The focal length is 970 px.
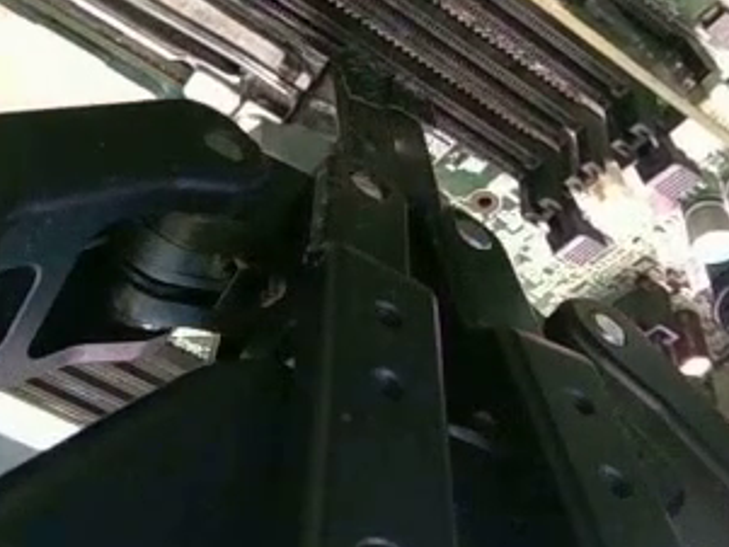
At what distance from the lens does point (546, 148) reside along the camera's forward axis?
0.168 metres

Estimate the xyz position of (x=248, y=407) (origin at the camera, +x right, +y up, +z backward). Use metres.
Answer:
(-0.010, -0.011, -0.082)

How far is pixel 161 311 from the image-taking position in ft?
0.356

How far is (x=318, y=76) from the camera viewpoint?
0.502 ft

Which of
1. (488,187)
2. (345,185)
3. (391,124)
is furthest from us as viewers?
(488,187)

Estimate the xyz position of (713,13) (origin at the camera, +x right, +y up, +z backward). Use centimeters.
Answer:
(5.4, 4.0, -14.9)

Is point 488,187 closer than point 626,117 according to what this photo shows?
No

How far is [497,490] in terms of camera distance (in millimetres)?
90

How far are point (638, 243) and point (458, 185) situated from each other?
0.119 feet

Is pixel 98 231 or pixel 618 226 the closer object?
pixel 98 231

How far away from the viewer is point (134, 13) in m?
0.151

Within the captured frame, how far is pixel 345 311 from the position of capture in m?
0.089

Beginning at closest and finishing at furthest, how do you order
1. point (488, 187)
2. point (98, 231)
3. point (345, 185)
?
point (98, 231) < point (345, 185) < point (488, 187)

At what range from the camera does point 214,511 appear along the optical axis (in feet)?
0.237

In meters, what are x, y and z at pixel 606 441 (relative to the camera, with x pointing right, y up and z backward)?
(0.022, -0.015, -0.091)

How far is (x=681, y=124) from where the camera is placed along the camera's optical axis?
0.154m

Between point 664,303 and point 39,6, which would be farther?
point 664,303

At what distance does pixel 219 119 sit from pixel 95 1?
1.86 inches

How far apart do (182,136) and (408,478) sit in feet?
0.169

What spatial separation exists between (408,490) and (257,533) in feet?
0.038

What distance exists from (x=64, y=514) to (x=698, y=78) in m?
0.119

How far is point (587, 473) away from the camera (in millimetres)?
85
